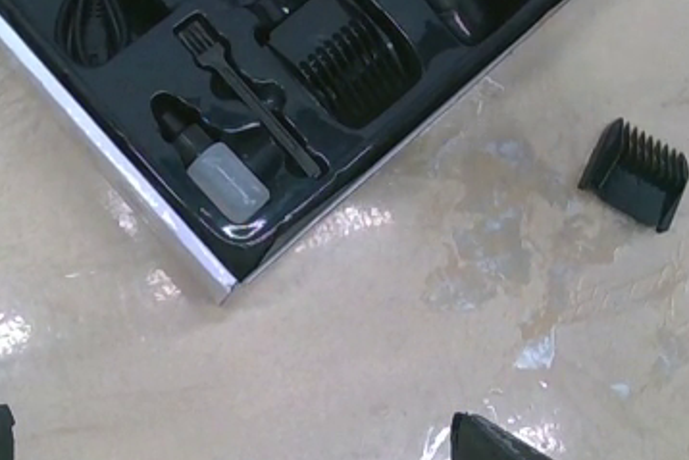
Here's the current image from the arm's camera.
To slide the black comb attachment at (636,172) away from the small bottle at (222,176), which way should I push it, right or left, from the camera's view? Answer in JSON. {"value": "right"}
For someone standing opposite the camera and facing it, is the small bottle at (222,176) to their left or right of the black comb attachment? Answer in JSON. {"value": "right"}
